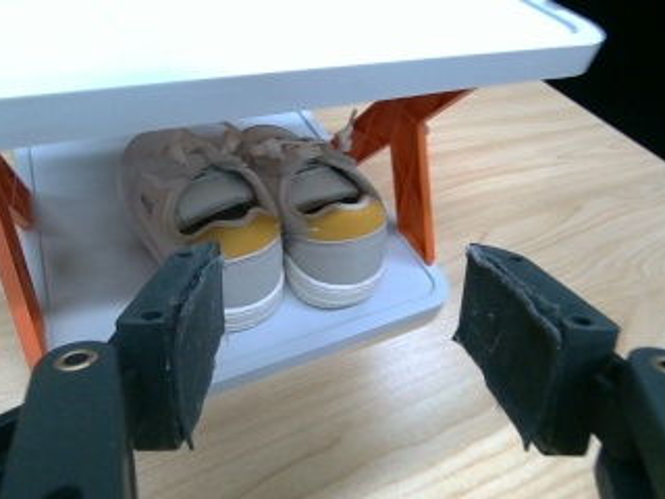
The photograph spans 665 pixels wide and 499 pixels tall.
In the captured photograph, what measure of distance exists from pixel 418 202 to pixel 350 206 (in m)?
0.083

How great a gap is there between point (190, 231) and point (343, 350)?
111 millimetres

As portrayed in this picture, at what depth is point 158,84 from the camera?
4.06 inches

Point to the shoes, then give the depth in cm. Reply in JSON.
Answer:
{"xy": [275, 223], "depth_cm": 22.9}

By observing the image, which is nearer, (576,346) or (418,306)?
(576,346)

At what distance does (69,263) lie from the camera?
25.6cm

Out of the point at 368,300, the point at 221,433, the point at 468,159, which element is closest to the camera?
the point at 221,433

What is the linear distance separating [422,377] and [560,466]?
80mm

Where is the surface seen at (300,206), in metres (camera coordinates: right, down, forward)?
(-0.018, -0.023, 0.246)

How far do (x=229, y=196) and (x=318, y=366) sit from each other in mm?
107

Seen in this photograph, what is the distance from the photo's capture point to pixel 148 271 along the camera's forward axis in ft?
0.867

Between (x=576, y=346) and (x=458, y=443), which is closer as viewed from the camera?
(x=576, y=346)

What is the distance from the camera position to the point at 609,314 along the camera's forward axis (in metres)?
0.324

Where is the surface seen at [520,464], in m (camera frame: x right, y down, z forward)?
(0.096, 0.111, 0.238)

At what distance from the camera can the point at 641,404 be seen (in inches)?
2.49

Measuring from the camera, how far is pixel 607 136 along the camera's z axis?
1.693 feet

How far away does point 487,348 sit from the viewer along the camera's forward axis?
99 millimetres

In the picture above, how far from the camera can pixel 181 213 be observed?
0.748ft
